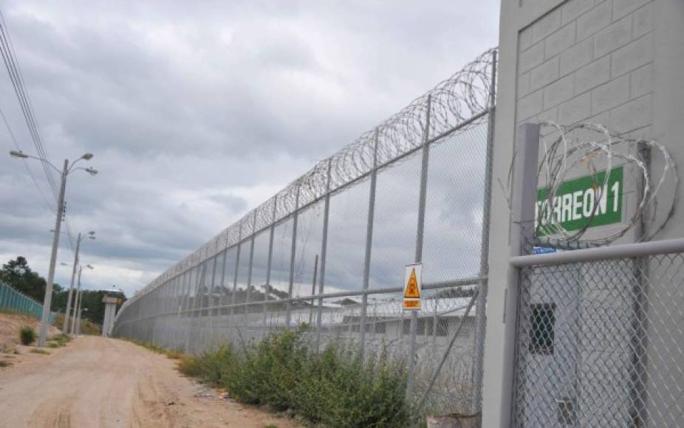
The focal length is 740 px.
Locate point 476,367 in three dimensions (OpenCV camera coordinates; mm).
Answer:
(1182, 1344, 6492)

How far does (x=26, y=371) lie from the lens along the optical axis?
17094 millimetres

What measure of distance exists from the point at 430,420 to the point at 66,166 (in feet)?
89.8

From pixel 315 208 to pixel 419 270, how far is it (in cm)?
470

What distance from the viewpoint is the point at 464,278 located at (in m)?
6.91

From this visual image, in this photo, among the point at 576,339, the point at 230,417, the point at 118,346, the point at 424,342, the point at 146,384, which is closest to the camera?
the point at 576,339

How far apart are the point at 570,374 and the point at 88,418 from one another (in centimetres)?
809

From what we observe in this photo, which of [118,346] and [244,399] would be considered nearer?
[244,399]

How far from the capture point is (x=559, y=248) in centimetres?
411

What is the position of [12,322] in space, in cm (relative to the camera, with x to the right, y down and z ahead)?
(-1548, 508, 3475)

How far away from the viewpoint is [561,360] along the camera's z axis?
3.80 m

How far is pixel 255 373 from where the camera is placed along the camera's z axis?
11.6 metres

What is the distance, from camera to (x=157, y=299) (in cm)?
4228

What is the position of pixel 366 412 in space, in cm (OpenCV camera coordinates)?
(25, 207, 773)

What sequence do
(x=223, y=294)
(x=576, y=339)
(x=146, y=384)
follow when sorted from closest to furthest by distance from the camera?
(x=576, y=339) → (x=146, y=384) → (x=223, y=294)

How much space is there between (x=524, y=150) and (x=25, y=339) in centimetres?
2921

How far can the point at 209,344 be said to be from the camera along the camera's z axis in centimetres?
1909

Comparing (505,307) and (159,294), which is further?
(159,294)

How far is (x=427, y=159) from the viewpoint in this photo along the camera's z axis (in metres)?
8.19

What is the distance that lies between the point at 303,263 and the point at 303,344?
172 cm

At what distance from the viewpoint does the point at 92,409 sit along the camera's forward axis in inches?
428

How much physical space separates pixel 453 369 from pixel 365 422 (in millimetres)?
1393

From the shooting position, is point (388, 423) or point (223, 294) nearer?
point (388, 423)
